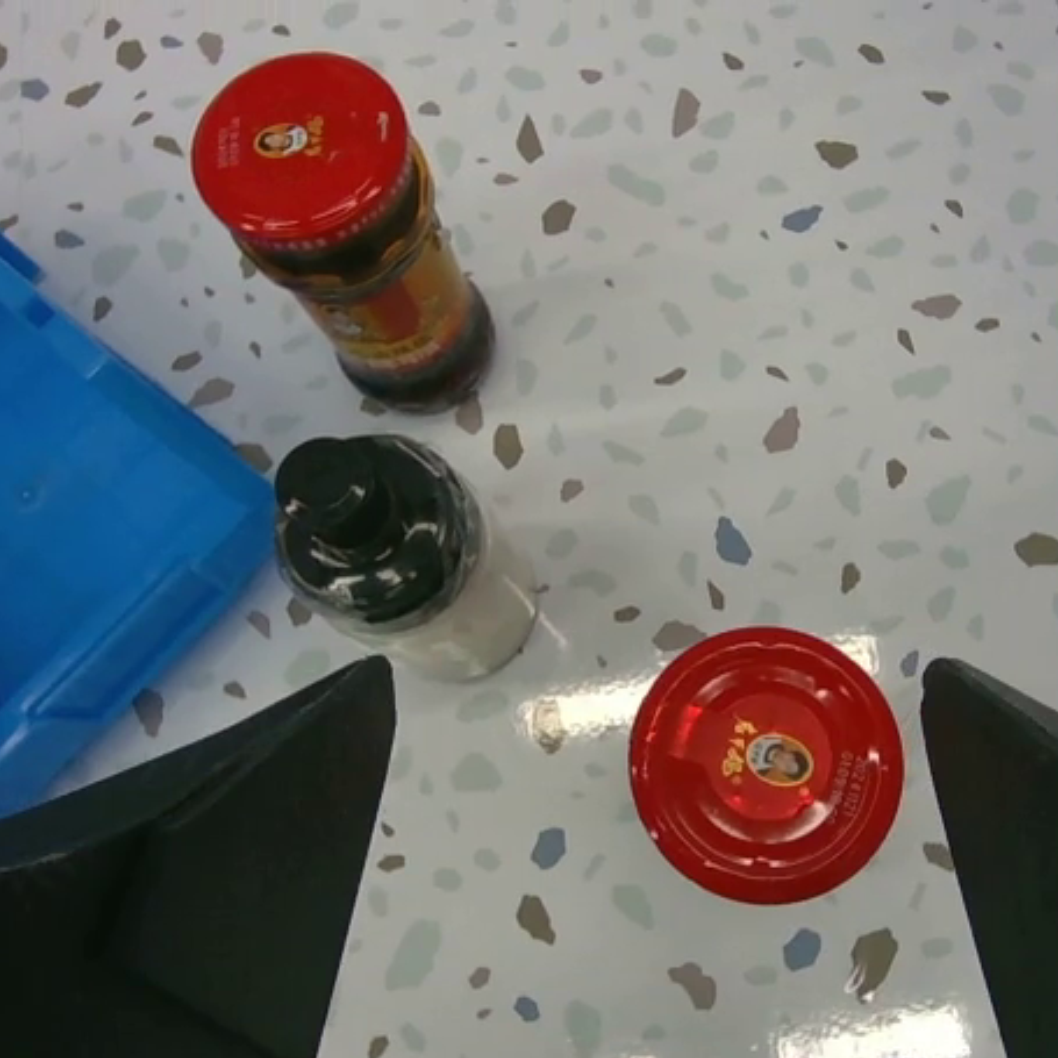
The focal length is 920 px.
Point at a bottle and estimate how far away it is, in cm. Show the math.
Position in the image: (391, 545)
Endpoints: (332, 623), (469, 487)
Span in pixels = sqrt((469 - 332)^2 + (623 - 487)^2) = 193 px
Real span: about 5.6 cm
Depth = focal length * real span / span in pixels = 920 * 5.6 / 193 = 26.7 cm
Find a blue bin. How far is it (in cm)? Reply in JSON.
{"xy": [84, 524], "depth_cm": 38.3}
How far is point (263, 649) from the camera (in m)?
0.369
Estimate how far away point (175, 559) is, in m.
0.322
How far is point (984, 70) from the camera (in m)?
0.425
